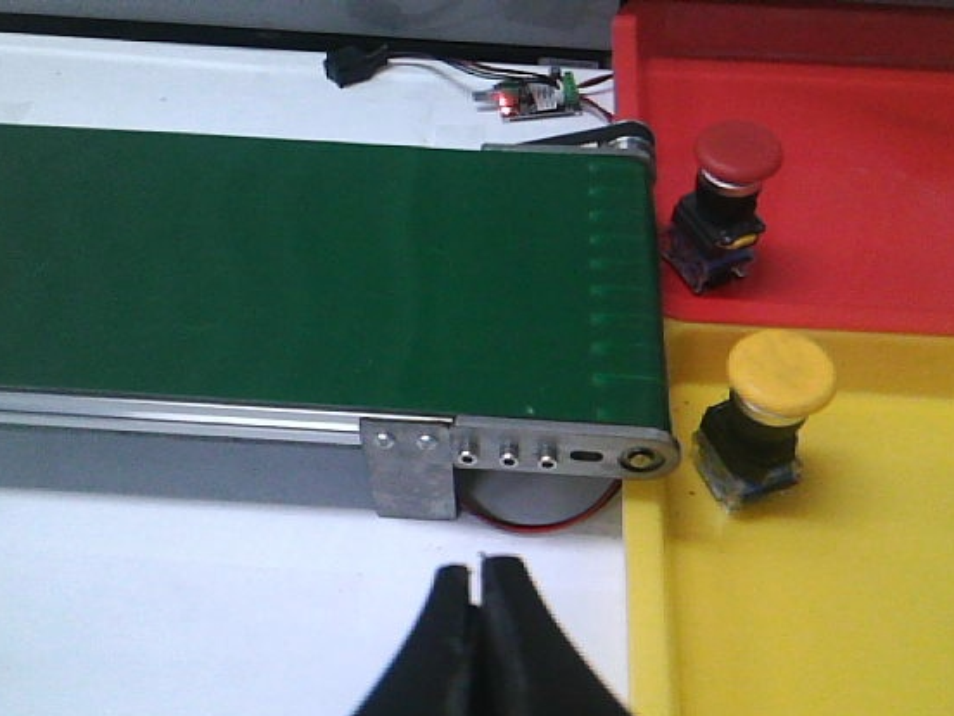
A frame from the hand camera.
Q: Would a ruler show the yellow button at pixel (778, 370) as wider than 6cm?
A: Nope.
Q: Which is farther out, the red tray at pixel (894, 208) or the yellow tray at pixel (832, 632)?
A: the red tray
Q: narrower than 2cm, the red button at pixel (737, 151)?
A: Nope.
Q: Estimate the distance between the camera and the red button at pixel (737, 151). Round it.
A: The depth is 37cm.
